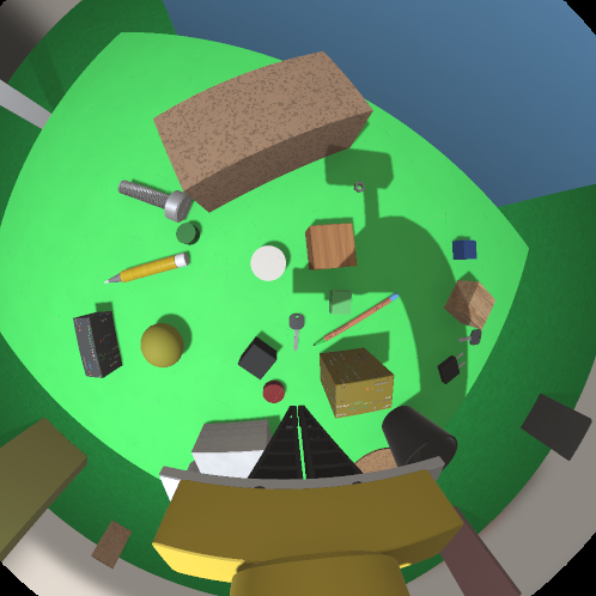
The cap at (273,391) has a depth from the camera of 30.9 centimeters.
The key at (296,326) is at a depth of 31.2 centimeters.
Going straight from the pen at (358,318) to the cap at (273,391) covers 14.6 centimeters.
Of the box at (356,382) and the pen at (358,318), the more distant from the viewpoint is the pen.
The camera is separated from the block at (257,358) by 28.1 centimeters.
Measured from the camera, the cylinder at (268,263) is 27.7 centimeters away.
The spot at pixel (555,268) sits 132.8 centimeters from the camera.
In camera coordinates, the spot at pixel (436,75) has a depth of 26.6 centimeters.
